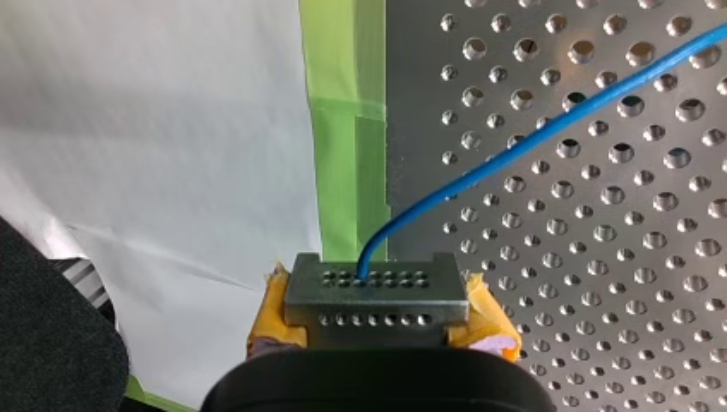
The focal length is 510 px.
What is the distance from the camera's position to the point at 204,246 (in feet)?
1.218

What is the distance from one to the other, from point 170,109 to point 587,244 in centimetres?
24.0

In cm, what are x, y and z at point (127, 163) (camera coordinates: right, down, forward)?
(-16.4, -3.9, 35.7)

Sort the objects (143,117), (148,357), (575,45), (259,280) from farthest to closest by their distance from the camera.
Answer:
(148,357) > (259,280) > (143,117) > (575,45)

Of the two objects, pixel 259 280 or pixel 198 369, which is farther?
pixel 198 369

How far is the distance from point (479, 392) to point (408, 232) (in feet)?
0.655

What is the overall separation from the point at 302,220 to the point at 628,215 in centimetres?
17.2

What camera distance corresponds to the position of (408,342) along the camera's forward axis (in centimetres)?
12.3

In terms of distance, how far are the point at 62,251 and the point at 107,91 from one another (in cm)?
21.9

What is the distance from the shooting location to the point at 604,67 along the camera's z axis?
19.5 cm

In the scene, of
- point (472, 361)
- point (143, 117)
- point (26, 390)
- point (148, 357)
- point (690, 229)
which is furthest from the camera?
point (148, 357)

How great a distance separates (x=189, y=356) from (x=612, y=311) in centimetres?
36.5

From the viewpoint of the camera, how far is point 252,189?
0.313 metres

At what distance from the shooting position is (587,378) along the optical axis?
28.8 cm

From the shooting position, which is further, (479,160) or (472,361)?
(479,160)

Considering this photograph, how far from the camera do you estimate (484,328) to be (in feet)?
0.388

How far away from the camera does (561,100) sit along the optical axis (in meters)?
0.207

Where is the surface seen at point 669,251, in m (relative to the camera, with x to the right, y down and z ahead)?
(0.133, 0.013, 0.226)

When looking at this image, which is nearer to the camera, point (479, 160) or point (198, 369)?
point (479, 160)

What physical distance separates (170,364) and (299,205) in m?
0.286

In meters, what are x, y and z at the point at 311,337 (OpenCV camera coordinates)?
(-0.013, 0.028, 0.125)

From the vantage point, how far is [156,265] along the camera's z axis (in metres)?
0.420

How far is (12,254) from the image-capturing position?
461 mm
